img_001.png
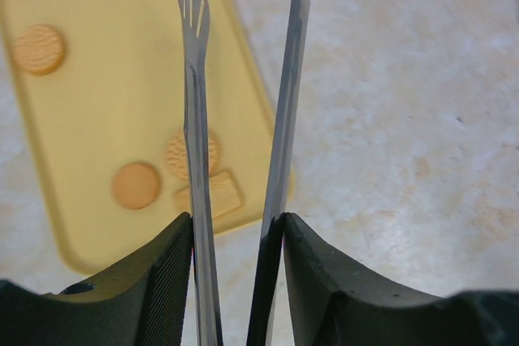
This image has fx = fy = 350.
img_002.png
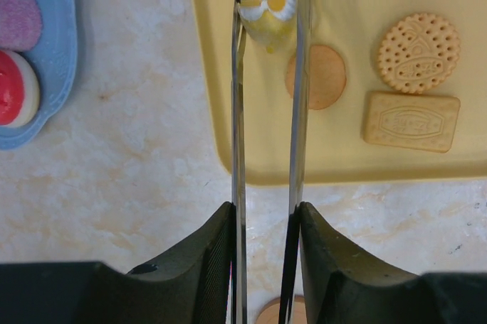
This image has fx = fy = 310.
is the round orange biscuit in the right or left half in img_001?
left
